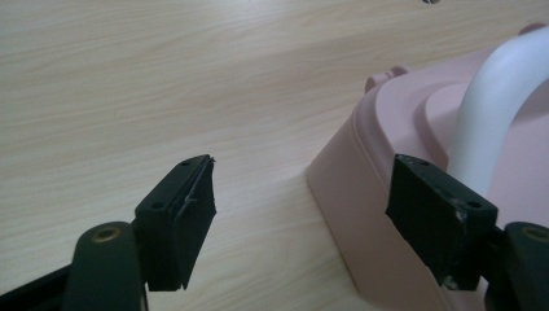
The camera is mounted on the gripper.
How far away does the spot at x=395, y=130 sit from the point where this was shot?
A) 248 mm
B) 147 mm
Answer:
B
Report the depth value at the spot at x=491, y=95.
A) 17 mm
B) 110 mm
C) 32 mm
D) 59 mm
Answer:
B
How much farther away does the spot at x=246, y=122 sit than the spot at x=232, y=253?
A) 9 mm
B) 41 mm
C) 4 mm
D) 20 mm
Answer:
B
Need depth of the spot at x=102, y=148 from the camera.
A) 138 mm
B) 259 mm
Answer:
B
